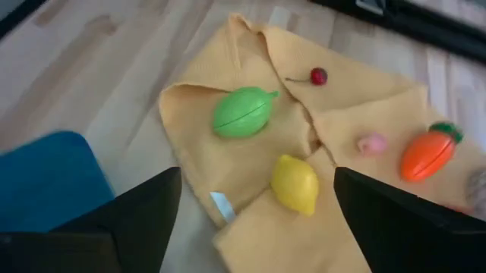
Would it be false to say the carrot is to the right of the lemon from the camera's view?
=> no
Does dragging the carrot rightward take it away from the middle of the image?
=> yes
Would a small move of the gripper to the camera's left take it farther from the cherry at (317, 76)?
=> yes
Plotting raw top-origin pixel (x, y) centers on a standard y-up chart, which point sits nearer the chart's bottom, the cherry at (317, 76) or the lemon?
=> the cherry
